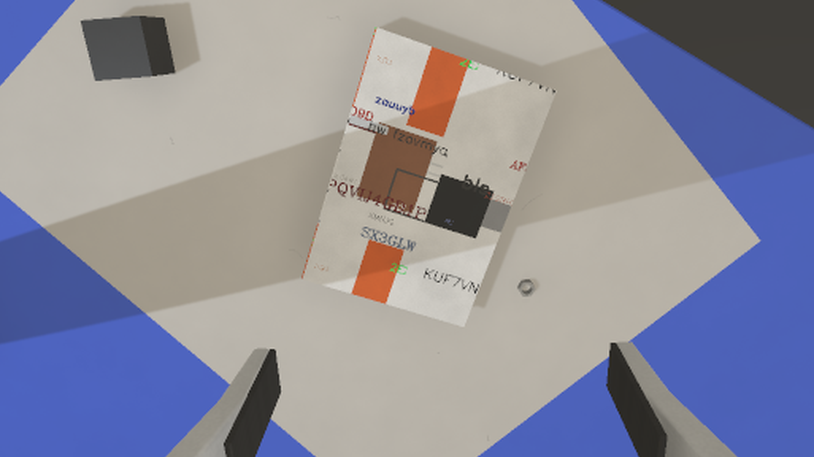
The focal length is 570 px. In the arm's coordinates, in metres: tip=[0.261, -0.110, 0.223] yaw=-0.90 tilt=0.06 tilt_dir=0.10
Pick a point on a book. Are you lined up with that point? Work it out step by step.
Book: pixel (424, 178)
Where the gripper would land: (426, 156)
Offset right in the picture ≈ -0.002 m
Offset up in the picture ≈ -0.017 m
Picture right, in the arm's axes = (cos(yaw), sin(yaw)) = (cos(-0.90), sin(-0.90)) = (0.622, -0.783)
Picture up, in the arm's axes = (-sin(yaw), cos(yaw)) = (0.783, 0.622)
Move = offset right * picture right + offset up * picture up = -0.002 * (0.622, -0.783) + (-0.017) * (0.783, 0.622) = (-0.015, -0.009) m
Target = tip + move = (0.261, -0.110) + (-0.015, -0.009) = (0.246, -0.119) m
Length of the move = sqrt((-0.015)^2 + (-0.009)^2) = 0.017 m
Lined up (within 0.02 m)? 0.017 < 0.02, so yes
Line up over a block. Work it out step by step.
Block: pixel (127, 46)
Where the gripper would land: (426, 156)
Offset right in the picture ≈ -0.203 m
Offset up in the picture ≈ 0.086 m
Picture right, in the arm's axes = (cos(yaw), sin(yaw)) = (cos(-0.90), sin(-0.90)) = (0.622, -0.783)
Picture up, in the arm's axes = (-sin(yaw), cos(yaw)) = (0.783, 0.622)
Move = offset right * picture right + offset up * picture up = -0.203 * (0.622, -0.783) + 0.086 * (0.783, 0.622) = (-0.059, 0.212) m
Target = tip + move = (0.261, -0.110) + (-0.059, 0.212) = (0.202, 0.102) m
Length of the move = sqrt((-0.059)^2 + 0.212^2) = 0.220 m
Lined up to begin with (within 0.02 m)? 0.220 >= 0.02, so no
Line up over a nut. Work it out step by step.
Nut: pixel (526, 292)
Where the gripper would land: (426, 156)
Offset right in the picture ≈ 0.083 m
Offset up in the picture ≈ -0.127 m
Picture right, in the arm's axes = (cos(yaw), sin(yaw)) = (cos(-0.90), sin(-0.90)) = (0.622, -0.783)
Picture up, in the arm's axes = (-sin(yaw), cos(yaw)) = (0.783, 0.622)
Move = offset right * picture right + offset up * picture up = 0.083 * (0.622, -0.783) + (-0.127) * (0.783, 0.622) = (-0.048, -0.144) m
Target = tip + move = (0.261, -0.110) + (-0.048, -0.144) = (0.213, -0.254) m
Length of the move = sqrt((-0.048)^2 + (-0.144)^2) = 0.152 m
Lined up to begin with (within 0.02 m)? 0.152 >= 0.02, so no
